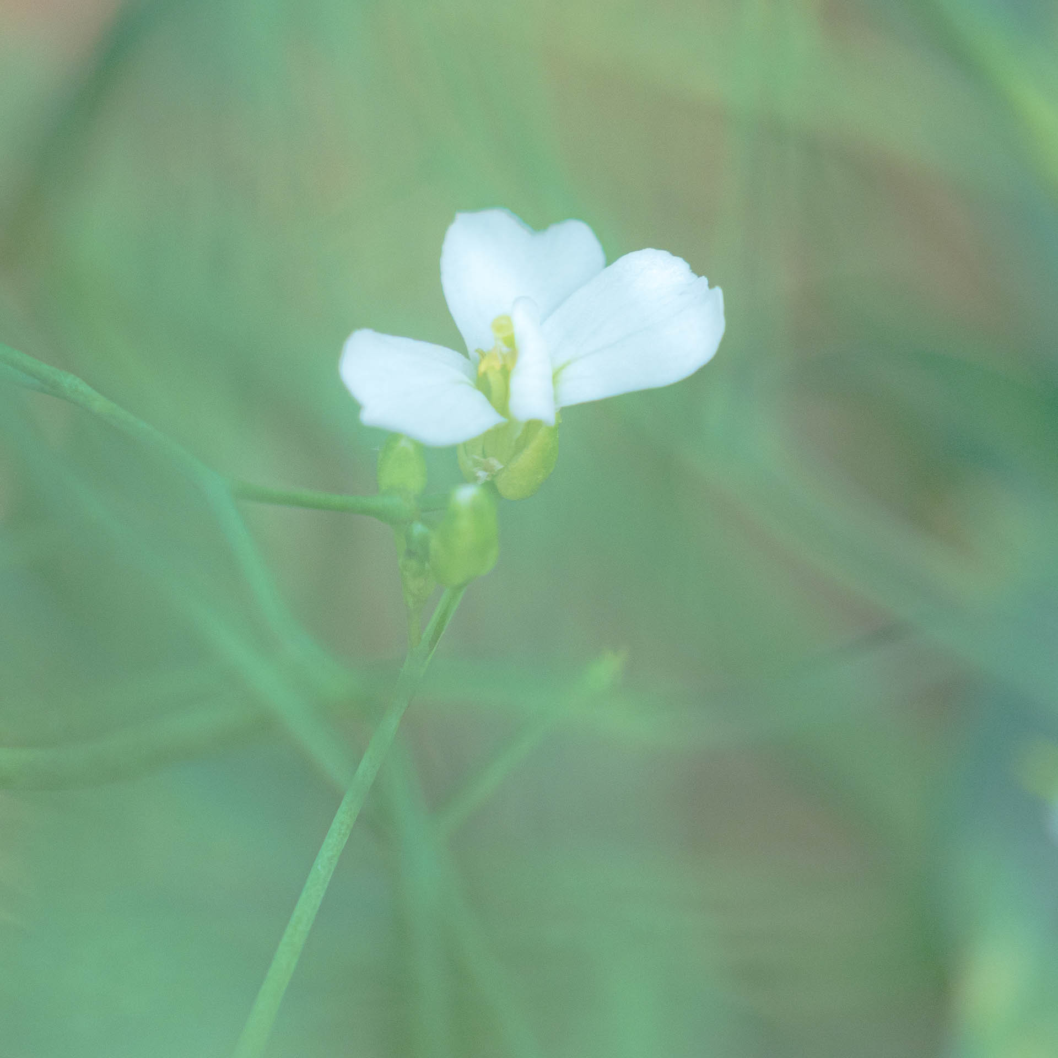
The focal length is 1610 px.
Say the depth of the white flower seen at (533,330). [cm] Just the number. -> 4.4
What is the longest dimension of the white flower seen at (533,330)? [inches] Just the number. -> 0.4
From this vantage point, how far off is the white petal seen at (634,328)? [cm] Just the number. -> 4.5
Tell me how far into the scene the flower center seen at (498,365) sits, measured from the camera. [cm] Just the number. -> 4.7
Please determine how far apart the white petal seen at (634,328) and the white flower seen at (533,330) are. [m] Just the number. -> 0.003
